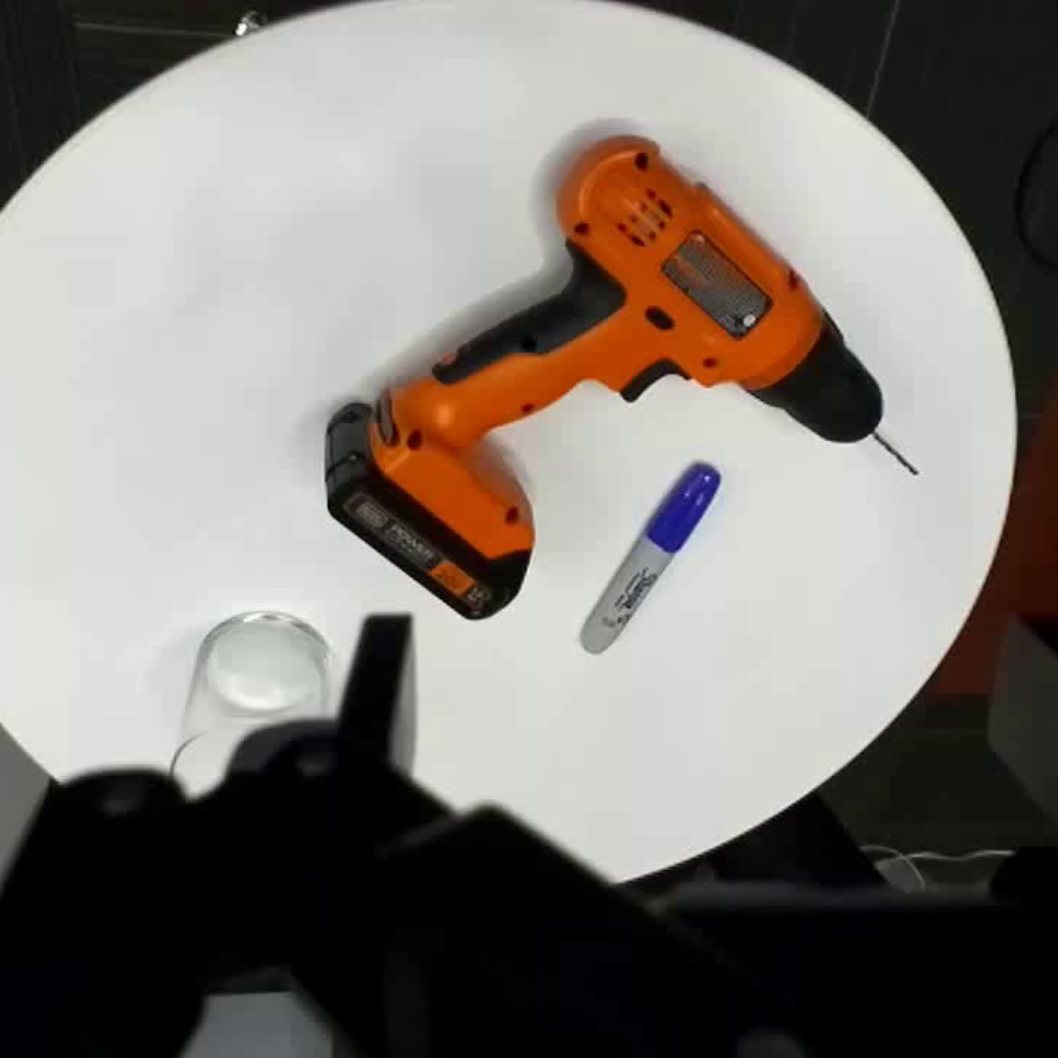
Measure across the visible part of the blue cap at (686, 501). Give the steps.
Actual size ≈ 5.1 cm
Opposite edges: (658, 545), (711, 465)
Apparent size = √((711 - 658)² + (545 - 465)²) = 96 px
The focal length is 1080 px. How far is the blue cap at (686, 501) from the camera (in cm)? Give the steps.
Depth = focal length × actual size / apparent size = 1080 × 5.1 / 96 = 57.4 cm
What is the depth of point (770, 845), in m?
0.96
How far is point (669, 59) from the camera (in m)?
0.46
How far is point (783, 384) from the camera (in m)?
0.49
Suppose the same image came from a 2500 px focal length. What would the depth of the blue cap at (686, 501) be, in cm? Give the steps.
Depth = focal length × actual size / apparent size = 2500 × 5.1 / 96 = 132.8 cm
